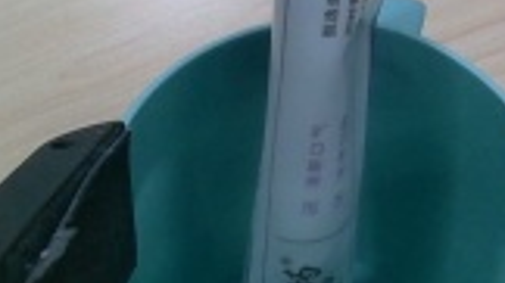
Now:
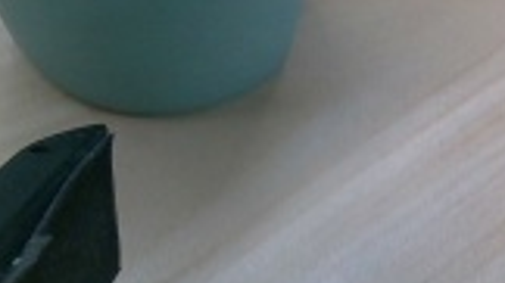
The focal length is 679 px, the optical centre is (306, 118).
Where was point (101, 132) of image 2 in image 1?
on the gripper
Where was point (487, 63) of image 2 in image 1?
out of view
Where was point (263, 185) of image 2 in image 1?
out of view
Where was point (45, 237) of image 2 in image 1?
on the gripper
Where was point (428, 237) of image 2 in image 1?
out of view
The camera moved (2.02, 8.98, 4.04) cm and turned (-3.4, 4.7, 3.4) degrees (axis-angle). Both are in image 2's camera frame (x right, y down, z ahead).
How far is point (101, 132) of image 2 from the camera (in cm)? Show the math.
In image 1: it moves with the camera, so can't triangulate
Estimated depth ≈ 9.4 cm
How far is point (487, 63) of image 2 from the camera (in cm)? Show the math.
In image 1: out of view, so can't triangulate
Estimated depth ≈ 16.7 cm
